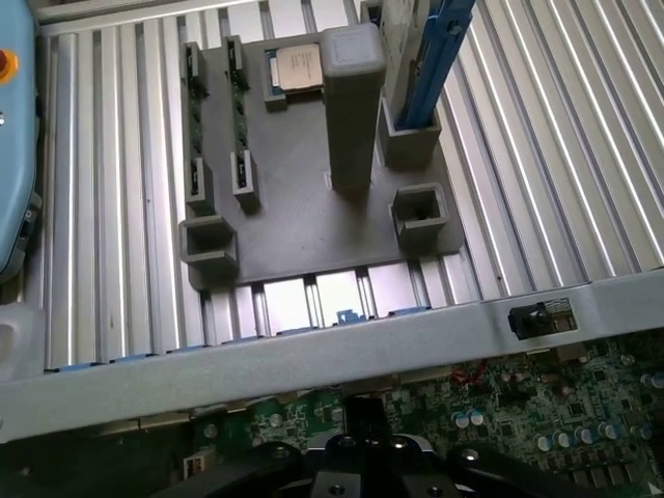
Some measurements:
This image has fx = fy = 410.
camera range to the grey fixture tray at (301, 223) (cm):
31.5
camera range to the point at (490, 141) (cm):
33.8
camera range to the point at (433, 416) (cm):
25.6
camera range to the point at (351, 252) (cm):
30.7
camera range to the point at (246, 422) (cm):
26.0
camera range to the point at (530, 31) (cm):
37.0
